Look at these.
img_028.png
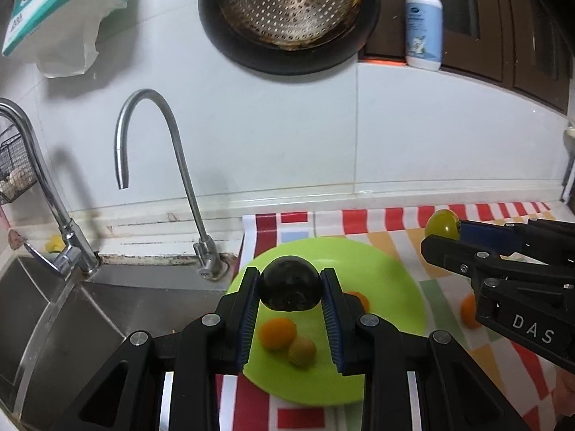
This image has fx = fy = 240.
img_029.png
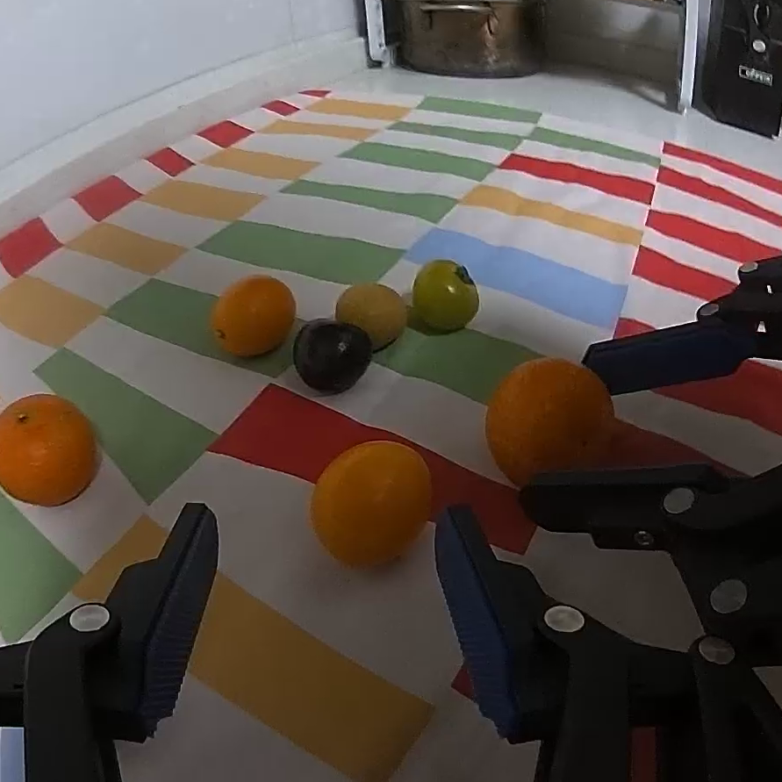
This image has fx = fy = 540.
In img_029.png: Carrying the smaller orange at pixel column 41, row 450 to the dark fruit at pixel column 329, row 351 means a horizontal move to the right in the frame.
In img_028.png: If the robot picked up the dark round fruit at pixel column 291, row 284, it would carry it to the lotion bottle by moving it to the right in the frame.
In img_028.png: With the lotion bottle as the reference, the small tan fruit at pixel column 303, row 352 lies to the left in the picture.
